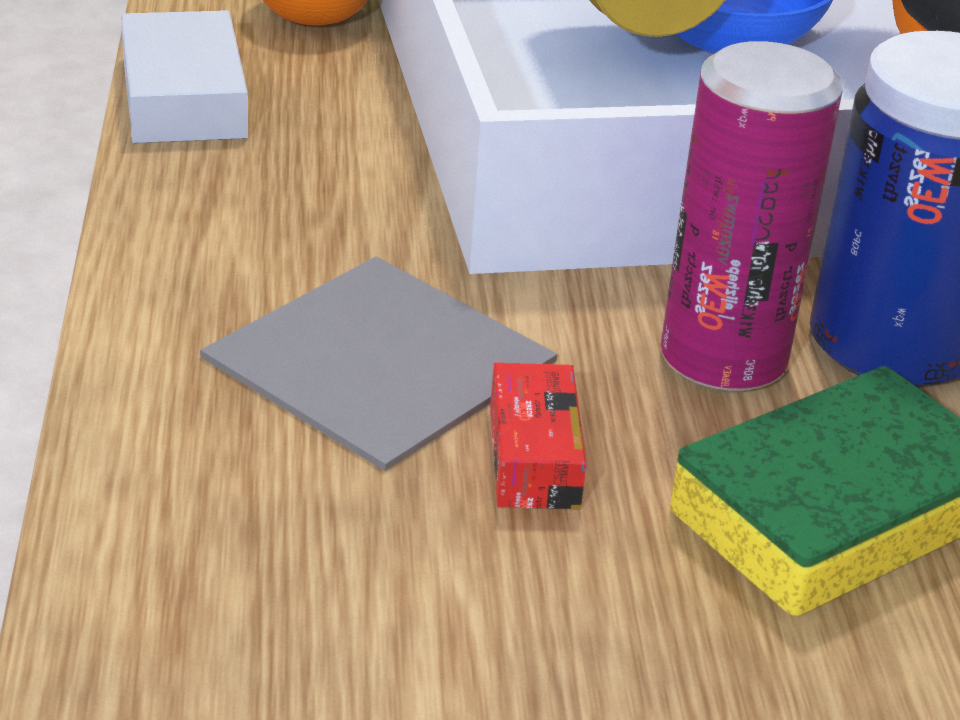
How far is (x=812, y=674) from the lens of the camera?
2.013 feet

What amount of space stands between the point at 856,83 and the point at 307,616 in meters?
0.49

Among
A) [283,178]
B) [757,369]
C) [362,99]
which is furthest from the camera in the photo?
[362,99]

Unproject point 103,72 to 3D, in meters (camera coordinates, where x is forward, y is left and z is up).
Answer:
(2.375, 0.488, 0.373)

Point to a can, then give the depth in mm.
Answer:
(748,213), 689 mm

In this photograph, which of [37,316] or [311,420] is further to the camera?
[37,316]

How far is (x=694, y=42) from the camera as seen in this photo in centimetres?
97.7

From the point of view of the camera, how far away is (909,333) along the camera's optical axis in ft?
2.40

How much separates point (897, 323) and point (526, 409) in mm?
158

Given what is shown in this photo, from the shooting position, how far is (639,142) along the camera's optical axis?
779 millimetres

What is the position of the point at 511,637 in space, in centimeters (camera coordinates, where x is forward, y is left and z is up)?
(61.9, -1.1, -9.4)

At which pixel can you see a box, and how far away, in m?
(537, 436), 0.673 m

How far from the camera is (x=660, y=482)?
2.270 feet

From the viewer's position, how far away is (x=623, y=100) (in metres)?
0.94

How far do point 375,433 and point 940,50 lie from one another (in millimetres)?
265

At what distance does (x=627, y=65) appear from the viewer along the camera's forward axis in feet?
3.19

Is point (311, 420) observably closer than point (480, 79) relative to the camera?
Yes

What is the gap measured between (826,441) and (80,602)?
0.892 feet

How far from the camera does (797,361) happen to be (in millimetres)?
763
